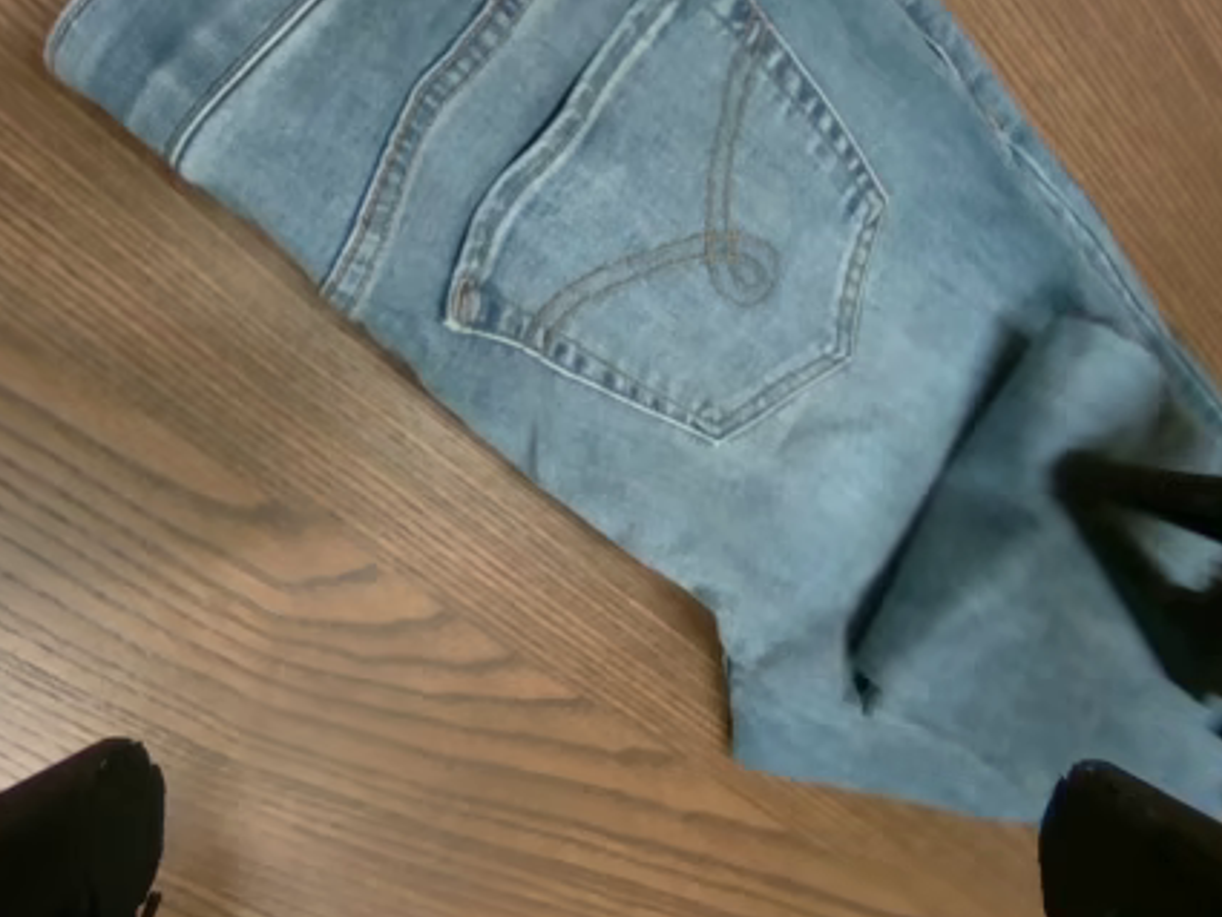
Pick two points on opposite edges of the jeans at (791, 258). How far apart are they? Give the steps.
Actual size ≈ 22.4 cm
Endpoints: (555, 495), (984, 66)
Size in pixels = √((984 - 555)² + (495 - 66)²) = 607 px
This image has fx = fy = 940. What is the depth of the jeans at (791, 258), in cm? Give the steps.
Depth = focal length · actual size / size in pixels = 940 · 22.4 / 607 = 34.7 cm
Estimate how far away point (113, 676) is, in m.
0.290
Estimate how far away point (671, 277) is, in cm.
32.3
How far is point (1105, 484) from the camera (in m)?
0.331
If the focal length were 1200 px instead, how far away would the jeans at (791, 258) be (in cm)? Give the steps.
Depth = focal length · actual size / size in pixels = 1200 · 22.4 / 607 = 44.3 cm
